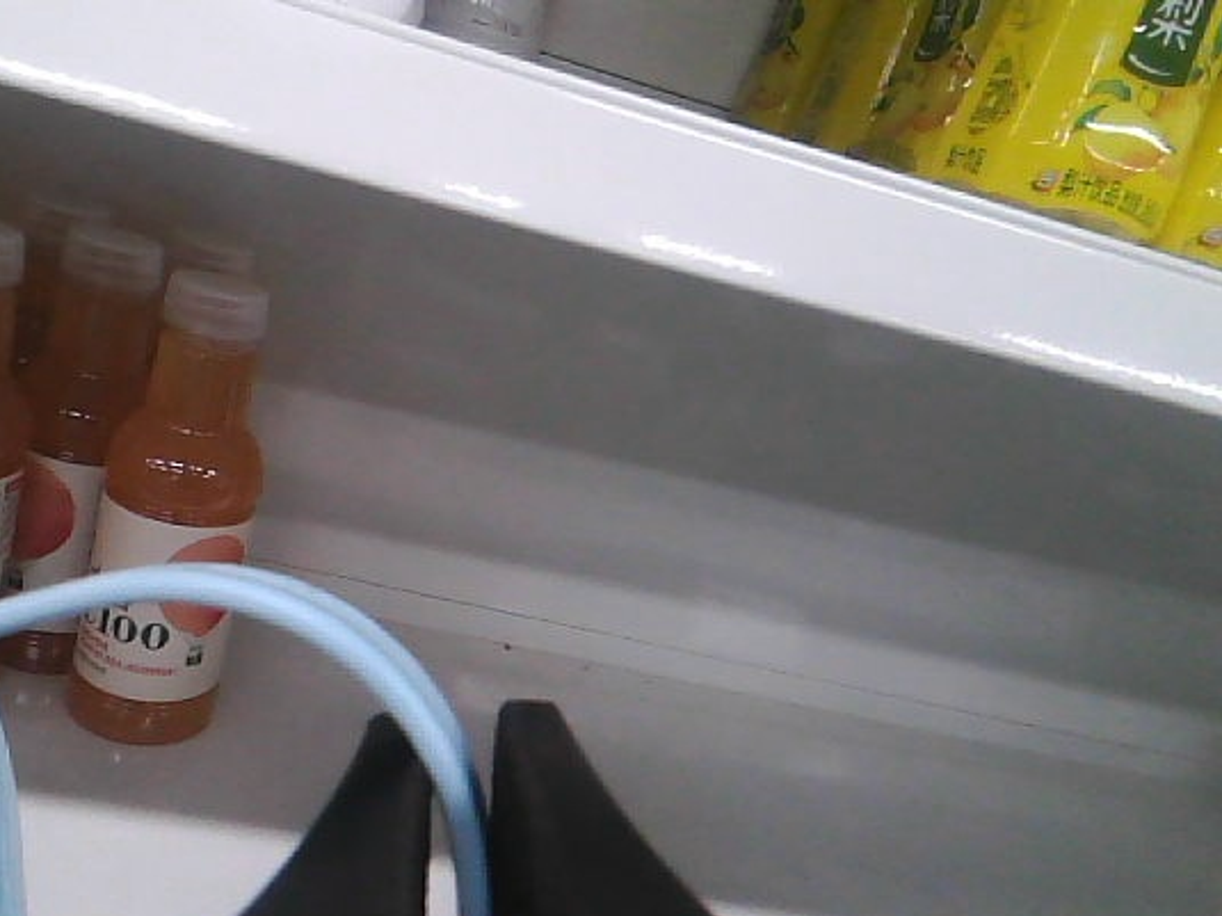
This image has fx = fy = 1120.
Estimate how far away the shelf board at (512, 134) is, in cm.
22.0
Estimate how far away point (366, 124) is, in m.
0.224
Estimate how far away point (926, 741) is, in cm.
71.5
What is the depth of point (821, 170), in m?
0.249
